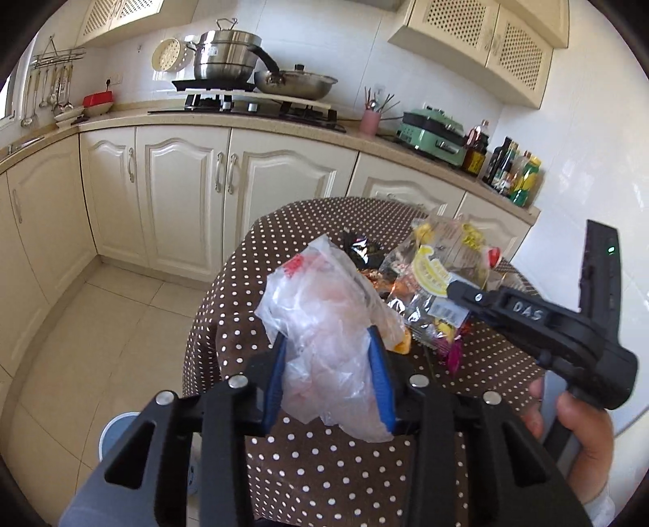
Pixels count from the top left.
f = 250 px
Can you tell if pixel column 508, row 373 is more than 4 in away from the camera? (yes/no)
yes
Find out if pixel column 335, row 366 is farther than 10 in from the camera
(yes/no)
no
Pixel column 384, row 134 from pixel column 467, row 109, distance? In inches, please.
That's roughly 21.0 in.
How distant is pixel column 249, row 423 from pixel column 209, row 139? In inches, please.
I'd say 32.7 in.
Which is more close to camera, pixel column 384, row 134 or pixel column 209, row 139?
Pixel column 209, row 139 is closer.
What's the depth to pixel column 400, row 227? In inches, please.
The camera is 16.1 in from pixel column 400, row 227.
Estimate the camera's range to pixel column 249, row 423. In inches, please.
I'd estimate 2.5 in.
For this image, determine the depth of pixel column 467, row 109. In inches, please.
I'd estimate 38.6 in.
